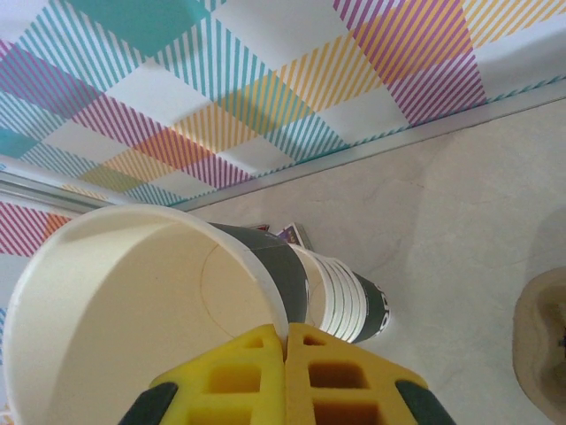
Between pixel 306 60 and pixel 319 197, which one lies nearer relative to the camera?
pixel 306 60

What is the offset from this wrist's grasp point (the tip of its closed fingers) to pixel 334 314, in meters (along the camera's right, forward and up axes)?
(0.039, 0.160, -0.039)

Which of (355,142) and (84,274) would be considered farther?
(355,142)

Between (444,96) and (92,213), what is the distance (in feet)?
1.329

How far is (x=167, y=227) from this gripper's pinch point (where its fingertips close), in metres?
0.063

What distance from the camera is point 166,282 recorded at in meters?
0.147

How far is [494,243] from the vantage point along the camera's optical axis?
1.133 ft

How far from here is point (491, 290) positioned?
1.104ft

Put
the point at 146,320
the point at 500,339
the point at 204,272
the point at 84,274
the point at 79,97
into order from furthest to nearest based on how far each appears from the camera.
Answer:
1. the point at 79,97
2. the point at 500,339
3. the point at 204,272
4. the point at 146,320
5. the point at 84,274

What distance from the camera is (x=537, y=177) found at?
13.33 inches

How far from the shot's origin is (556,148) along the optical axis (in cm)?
33.5

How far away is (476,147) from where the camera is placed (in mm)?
380

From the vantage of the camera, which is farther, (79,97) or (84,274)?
(79,97)

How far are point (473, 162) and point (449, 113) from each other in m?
0.079

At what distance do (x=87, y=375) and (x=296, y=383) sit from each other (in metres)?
0.093

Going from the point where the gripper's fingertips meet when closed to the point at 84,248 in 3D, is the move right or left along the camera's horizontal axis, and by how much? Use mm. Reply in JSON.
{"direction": "left", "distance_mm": 63}

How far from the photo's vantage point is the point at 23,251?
0.607 m

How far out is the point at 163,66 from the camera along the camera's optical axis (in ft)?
1.167

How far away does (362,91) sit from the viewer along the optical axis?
1.275ft

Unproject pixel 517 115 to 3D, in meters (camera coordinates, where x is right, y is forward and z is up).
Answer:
(0.252, 0.363, 0.104)

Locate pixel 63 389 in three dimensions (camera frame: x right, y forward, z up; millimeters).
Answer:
(-70, 111, -57)

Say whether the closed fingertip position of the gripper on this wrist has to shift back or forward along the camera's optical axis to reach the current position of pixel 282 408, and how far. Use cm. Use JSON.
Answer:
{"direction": "back", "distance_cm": 3.7}

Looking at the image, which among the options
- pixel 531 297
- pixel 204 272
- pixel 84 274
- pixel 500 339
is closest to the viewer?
pixel 84 274

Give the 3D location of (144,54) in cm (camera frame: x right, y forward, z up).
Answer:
(-13.2, 33.9, 15.6)

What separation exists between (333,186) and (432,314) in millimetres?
203

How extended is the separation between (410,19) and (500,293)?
10.52 inches

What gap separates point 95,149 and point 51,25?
22.9 cm
